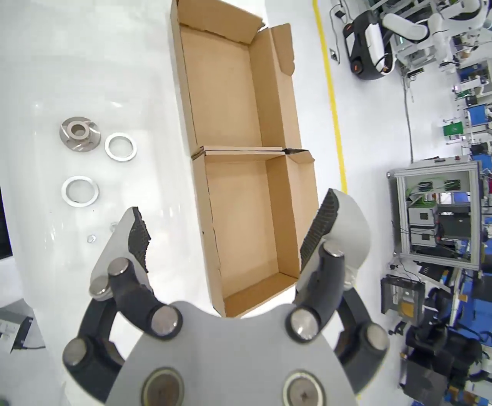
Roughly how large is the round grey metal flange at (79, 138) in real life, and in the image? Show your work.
True size ≈ 5.5 cm
Endpoints: (79, 117), (79, 151)
Size in the image = 151 - 117 = 34 px
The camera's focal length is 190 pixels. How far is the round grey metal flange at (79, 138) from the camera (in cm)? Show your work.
Distance = focal length * true size / size in the image = 190 * 5.5 / 34 = 30.7 cm
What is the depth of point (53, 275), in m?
0.274
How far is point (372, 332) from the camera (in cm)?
6.3
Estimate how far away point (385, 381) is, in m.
2.404
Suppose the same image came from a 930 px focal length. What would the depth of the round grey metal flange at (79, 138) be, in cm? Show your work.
Distance = focal length * true size / size in the image = 930 * 5.5 / 34 = 150.4 cm
